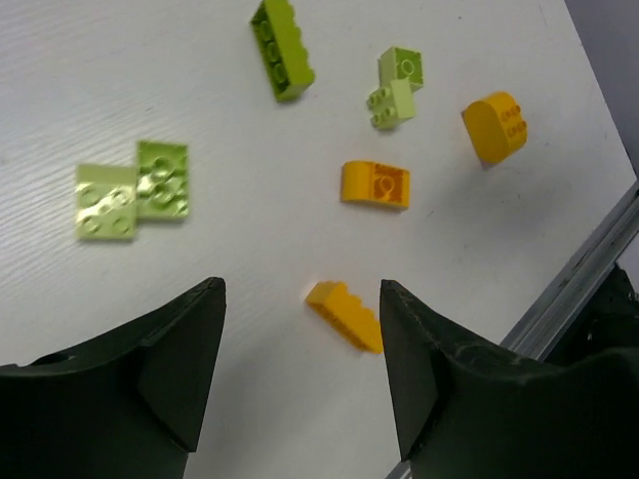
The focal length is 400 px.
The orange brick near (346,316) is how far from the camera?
Around 11.5 inches.

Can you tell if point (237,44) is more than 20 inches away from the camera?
no

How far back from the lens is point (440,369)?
Roughly 3.1 inches.

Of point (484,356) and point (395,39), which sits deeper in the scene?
Point (395,39) lies farther out.

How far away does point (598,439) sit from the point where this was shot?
Depth: 1.6 inches.

